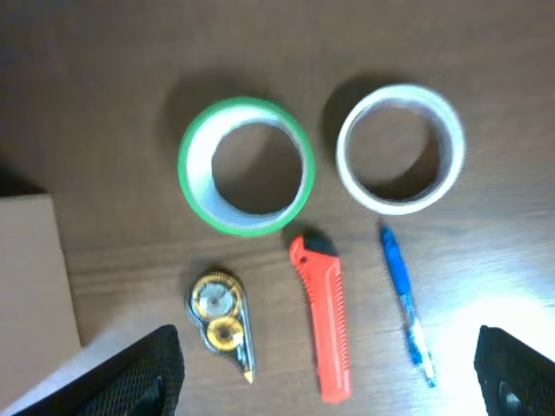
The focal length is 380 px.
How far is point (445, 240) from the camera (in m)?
0.304
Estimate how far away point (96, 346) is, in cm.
31.1
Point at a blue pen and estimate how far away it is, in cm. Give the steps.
Position in the image: (406, 303)
Opposite edges: (382, 223), (429, 386)
Size in the image = √((429 - 382)² + (386 - 223)²) = 170 px
True size ≈ 14.6 cm
Distance = focal length × true size / size in the image = 380 × 14.6 / 170 = 32.6 cm
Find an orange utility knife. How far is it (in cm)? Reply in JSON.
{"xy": [326, 317], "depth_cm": 29.7}
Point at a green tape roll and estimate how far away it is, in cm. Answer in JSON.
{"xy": [246, 165], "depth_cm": 29.5}
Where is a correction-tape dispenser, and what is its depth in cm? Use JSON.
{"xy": [222, 318], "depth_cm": 29.8}
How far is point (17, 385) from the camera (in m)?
0.241
